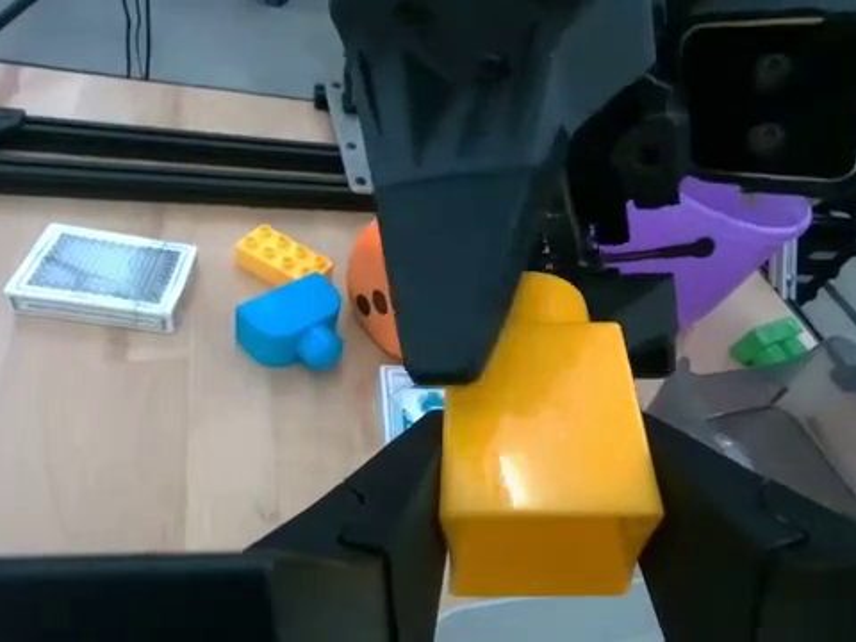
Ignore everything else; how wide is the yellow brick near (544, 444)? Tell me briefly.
About 3.1 cm across.
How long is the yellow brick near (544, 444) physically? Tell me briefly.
Best guess, 5.7 cm.
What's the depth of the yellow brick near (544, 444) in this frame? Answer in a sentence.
The depth is 8.7 cm.
